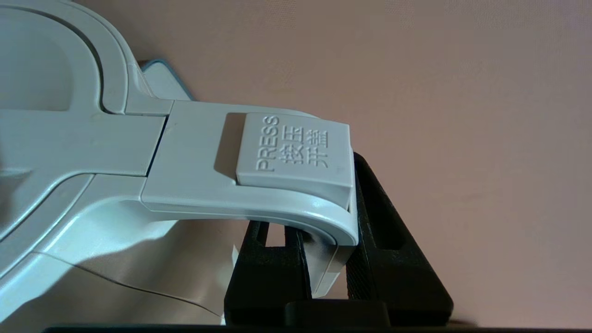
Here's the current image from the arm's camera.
Operator: Is point (302, 106) nearer than 20 inches to the camera or not?
Robot: yes
Operator: If you measured straight from point (138, 31) to point (161, 49) with a ruler, what would you get in inches? Reply in plain English.
Robot: The actual distance between point (138, 31) and point (161, 49) is close to 0.9 inches.
Operator: Estimate the camera's range to point (148, 55). (Unit: inches) Reply in plain English.
Robot: Looking through the camera, point (148, 55) is about 11.3 inches away.
